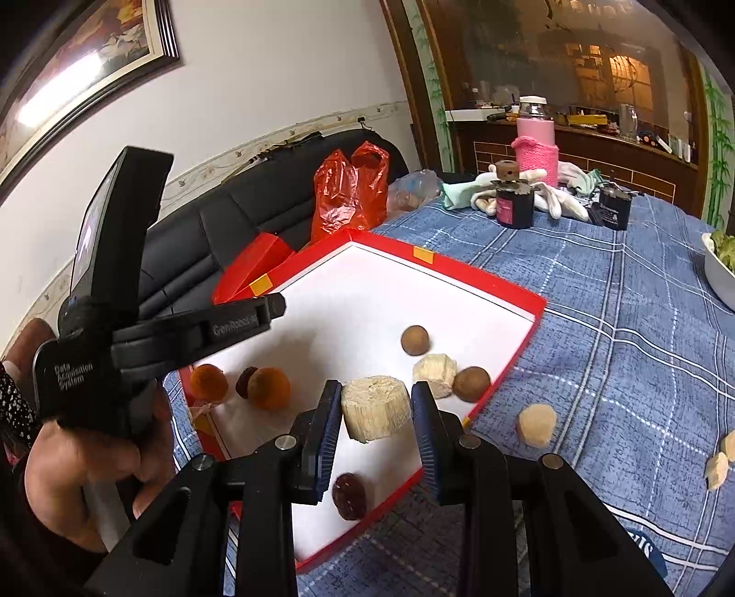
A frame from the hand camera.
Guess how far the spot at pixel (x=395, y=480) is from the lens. The depth is 15.1 centimeters.
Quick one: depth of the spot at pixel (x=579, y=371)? The camera is 16.4 centimeters from the spot at pixel (x=579, y=371).
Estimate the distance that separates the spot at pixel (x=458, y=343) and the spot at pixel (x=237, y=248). I'd say 99.0 centimeters.
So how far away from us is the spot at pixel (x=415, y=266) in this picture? 30.0 centimeters from the camera.
